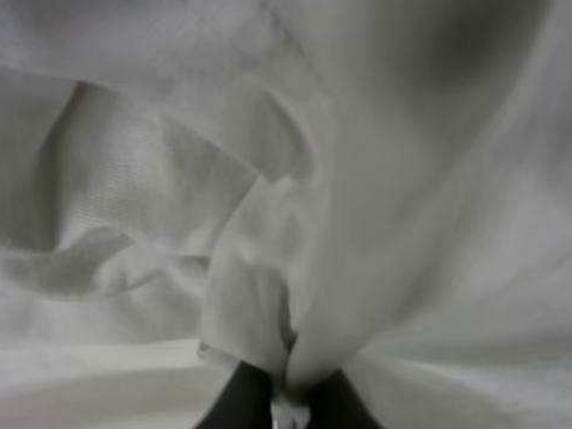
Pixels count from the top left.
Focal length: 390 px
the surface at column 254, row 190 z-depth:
8.7 cm.
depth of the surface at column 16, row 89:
7.9 cm.
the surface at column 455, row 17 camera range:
7.1 cm.
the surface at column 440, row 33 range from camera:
7.2 cm.
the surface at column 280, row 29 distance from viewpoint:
7.2 cm.
